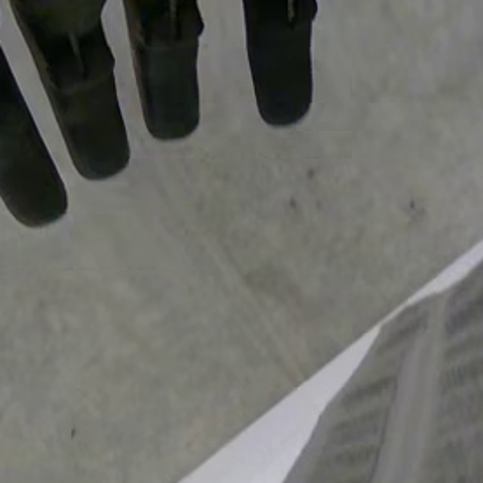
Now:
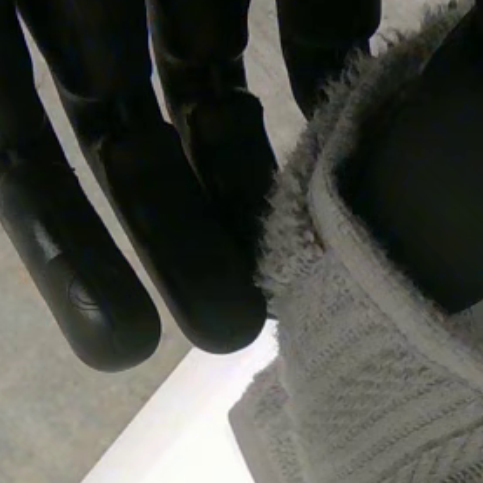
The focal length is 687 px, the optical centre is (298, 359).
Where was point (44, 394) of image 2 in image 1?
out of view
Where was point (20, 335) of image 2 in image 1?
out of view
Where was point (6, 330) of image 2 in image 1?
out of view
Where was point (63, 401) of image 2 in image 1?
out of view
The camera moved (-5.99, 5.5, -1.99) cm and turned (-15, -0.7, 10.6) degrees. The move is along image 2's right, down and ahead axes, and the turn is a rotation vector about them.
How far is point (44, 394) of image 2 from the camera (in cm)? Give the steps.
In image 1: out of view, so can't triangulate
Depth ≈ 66.6 cm
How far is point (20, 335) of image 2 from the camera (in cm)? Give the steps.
In image 1: out of view, so can't triangulate
Depth ≈ 64.8 cm
